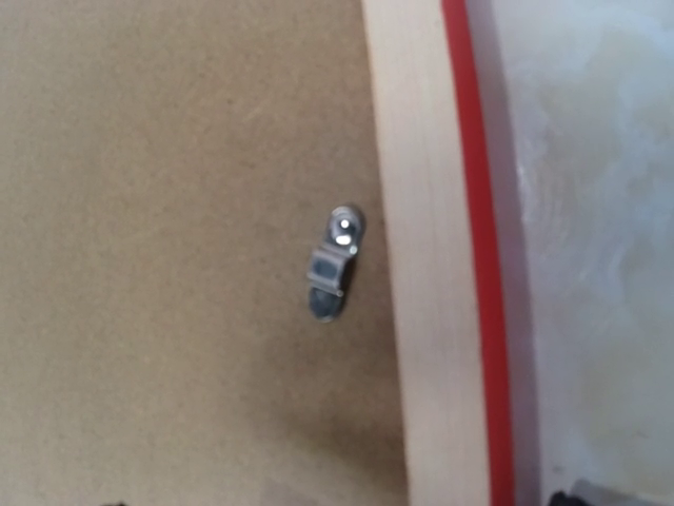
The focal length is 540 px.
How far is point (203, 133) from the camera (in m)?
0.125
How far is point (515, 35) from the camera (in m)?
0.101
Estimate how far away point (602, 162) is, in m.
0.093
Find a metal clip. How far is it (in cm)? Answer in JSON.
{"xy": [331, 268], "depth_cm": 10.2}
